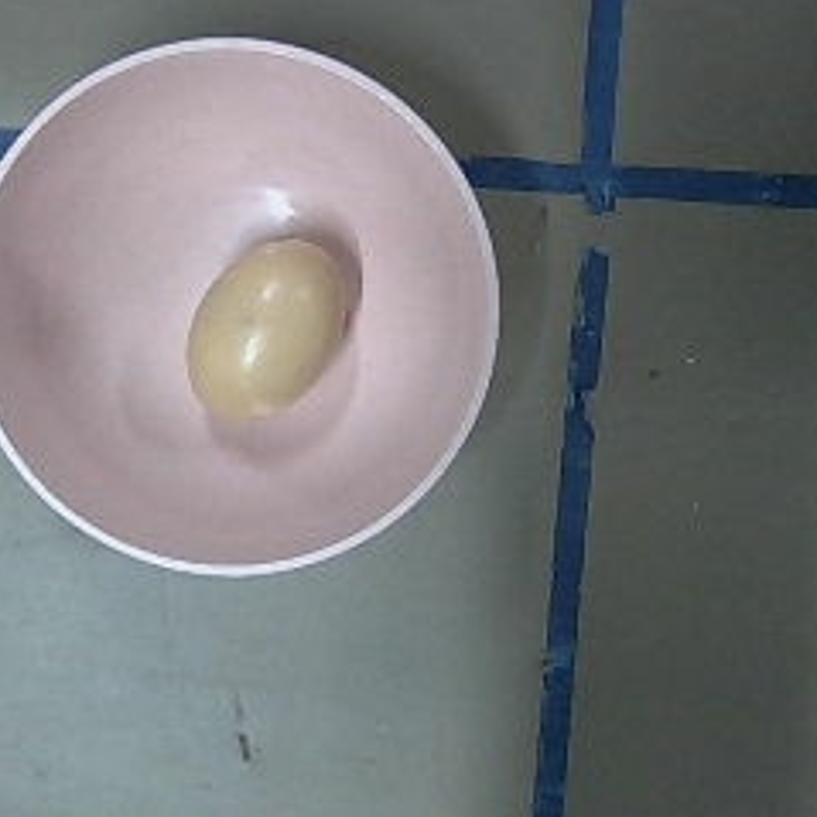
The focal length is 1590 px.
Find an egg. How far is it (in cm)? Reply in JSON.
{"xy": [264, 336], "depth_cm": 46.3}
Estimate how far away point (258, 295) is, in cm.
46.4
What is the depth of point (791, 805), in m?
0.521
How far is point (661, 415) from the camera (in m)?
0.504
